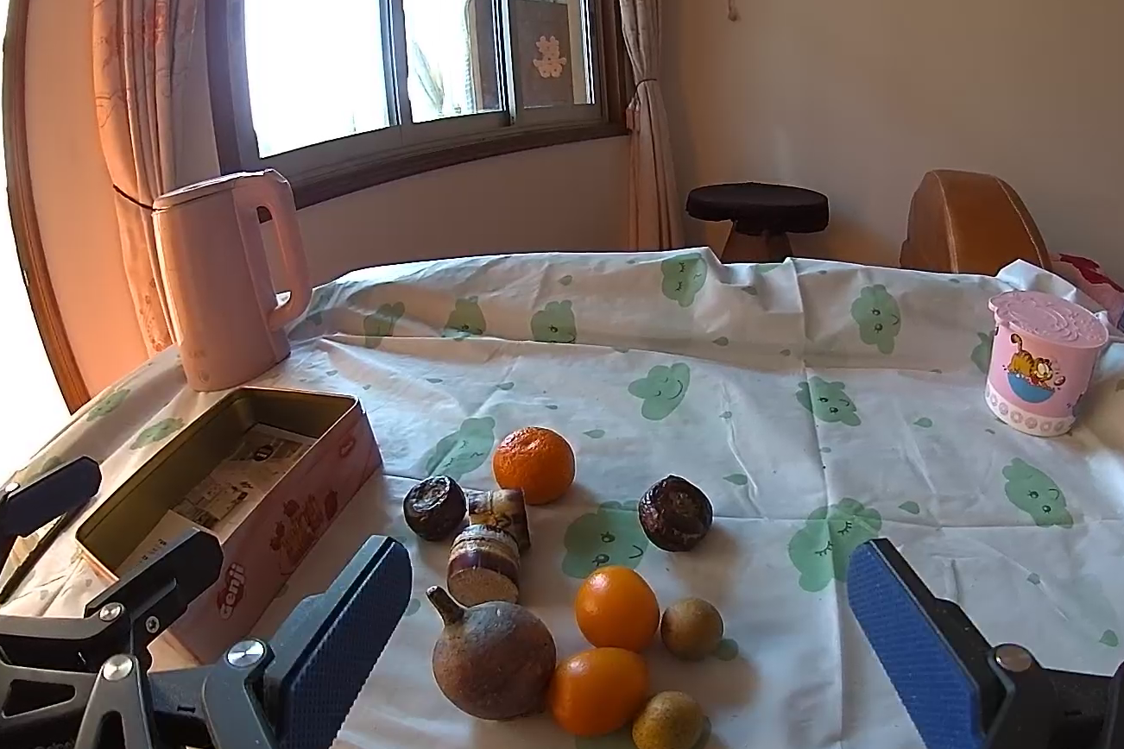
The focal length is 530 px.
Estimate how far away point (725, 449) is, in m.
0.332
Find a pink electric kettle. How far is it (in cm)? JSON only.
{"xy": [230, 320], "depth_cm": 43.2}
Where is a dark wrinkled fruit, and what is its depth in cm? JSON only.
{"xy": [675, 511], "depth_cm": 25.6}
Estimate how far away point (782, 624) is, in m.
0.212
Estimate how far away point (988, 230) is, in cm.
104.6
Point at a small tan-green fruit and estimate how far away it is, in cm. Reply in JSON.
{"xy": [666, 729], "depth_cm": 15.7}
